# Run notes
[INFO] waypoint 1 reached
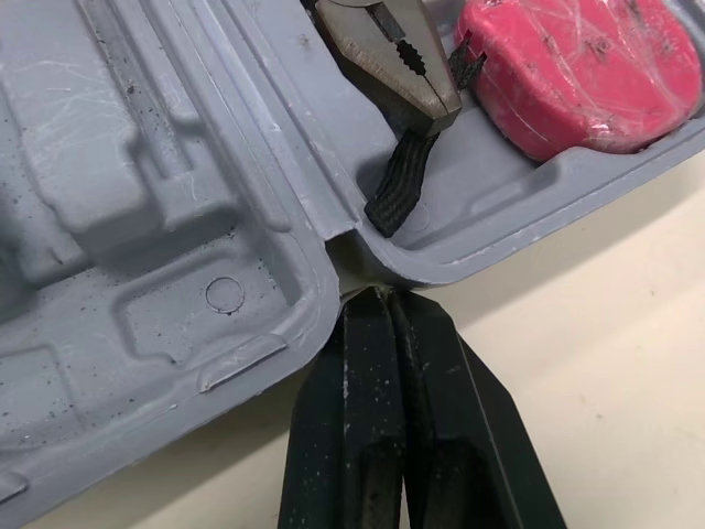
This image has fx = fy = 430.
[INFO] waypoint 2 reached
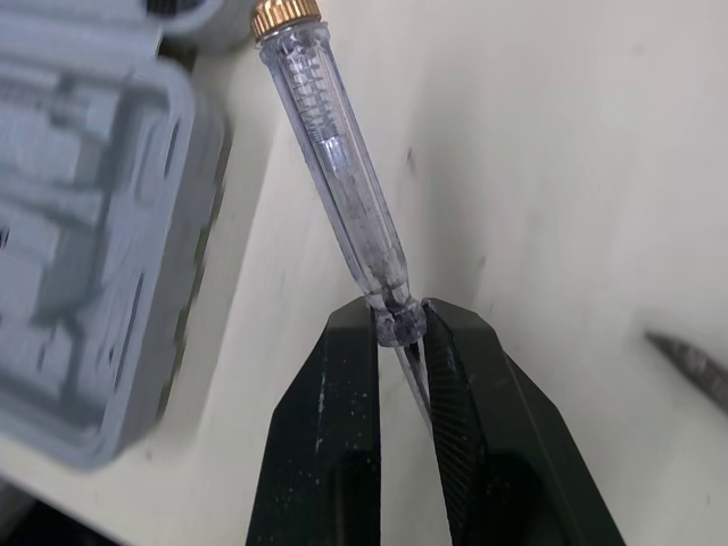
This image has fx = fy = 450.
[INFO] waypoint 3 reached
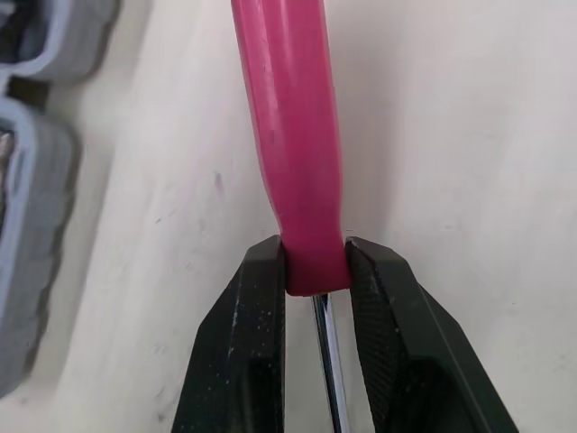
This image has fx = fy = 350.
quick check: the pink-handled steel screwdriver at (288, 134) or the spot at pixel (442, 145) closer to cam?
the pink-handled steel screwdriver at (288, 134)
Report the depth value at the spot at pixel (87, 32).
roughly 11.7cm
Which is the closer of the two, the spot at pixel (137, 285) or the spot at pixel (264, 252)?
the spot at pixel (264, 252)
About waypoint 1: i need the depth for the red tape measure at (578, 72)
roughly 10.2cm
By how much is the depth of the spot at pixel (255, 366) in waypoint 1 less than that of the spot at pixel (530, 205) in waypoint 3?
3.5cm
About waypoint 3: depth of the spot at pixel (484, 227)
roughly 10.8cm
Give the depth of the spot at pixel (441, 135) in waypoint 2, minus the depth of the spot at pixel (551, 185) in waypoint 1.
2.4cm
